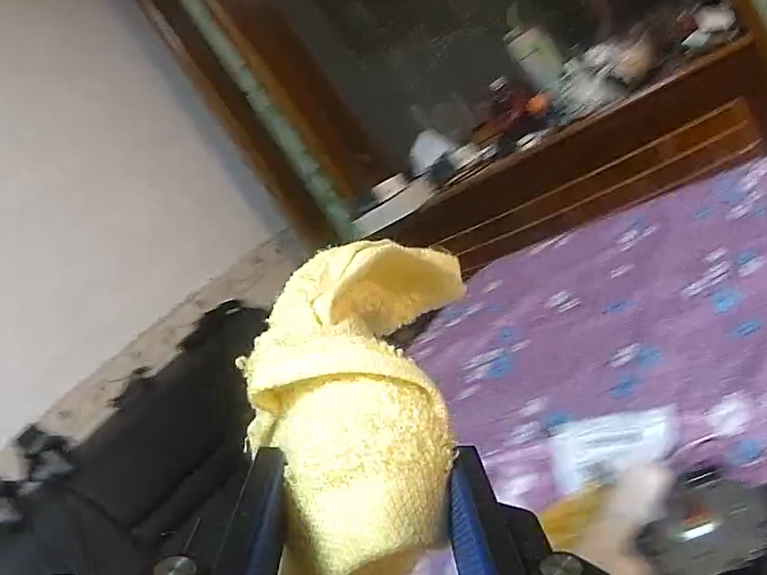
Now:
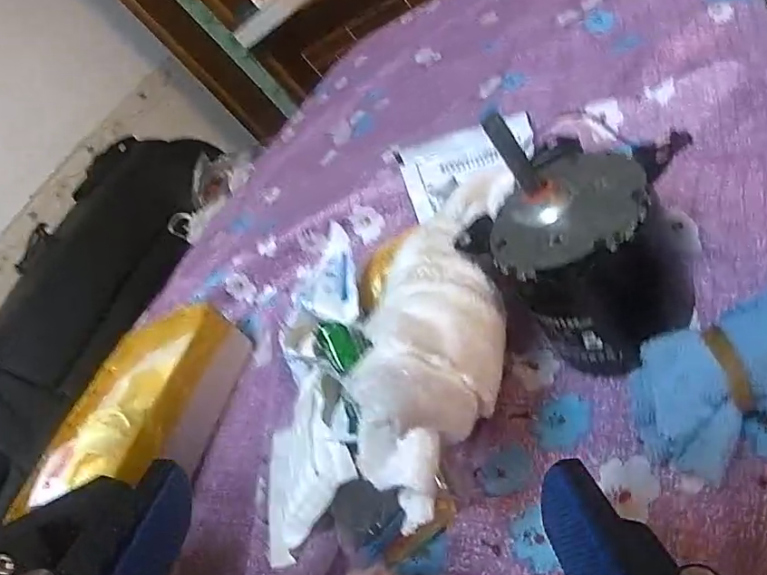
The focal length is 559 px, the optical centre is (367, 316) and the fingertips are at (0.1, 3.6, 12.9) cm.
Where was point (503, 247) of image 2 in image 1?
[664, 554]
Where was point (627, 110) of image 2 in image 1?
[747, 411]
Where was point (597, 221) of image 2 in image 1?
[732, 540]
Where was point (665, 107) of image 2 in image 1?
out of view
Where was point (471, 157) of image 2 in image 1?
[616, 440]
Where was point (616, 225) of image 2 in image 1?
[746, 545]
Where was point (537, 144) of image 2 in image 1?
[683, 458]
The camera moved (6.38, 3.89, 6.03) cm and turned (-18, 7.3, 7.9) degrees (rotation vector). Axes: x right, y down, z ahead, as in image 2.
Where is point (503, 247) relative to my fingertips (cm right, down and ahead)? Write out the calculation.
In image 1: (664, 554)
Lens distortion: too large to triangulate
Depth ≈ 17.5 cm
Right of the camera = (x - centre x) · depth / focal length = (503 - 367) · 17.5 / 559 = 4.3 cm
Down from the camera = (y - centre y) · depth / focal length = (247 - 316) · 17.5 / 559 = -2.2 cm
From the fingertips = (right, down, depth) - fingertips = (4.3, -2.2, 17.5) - (0.1, 3.6, 12.9) = (4.2, -5.8, 4.6) cm
If I closed now, would that point be between the fingertips? no
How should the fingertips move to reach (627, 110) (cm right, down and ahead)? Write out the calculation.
In image 1: (747, 411)
Lens distortion: too large to triangulate
Depth ≈ 24.7 cm
Right of the camera ≈ 13.2 cm
Down from the camera ≈ -10.4 cm
From the fingertips = (right, down, depth) - fingertips = (13.2, -10.4, 24.7) - (0.1, 3.6, 12.9) = (13.1, -14.0, 11.8) cm
If I closed now, would that point be between the fingertips? no
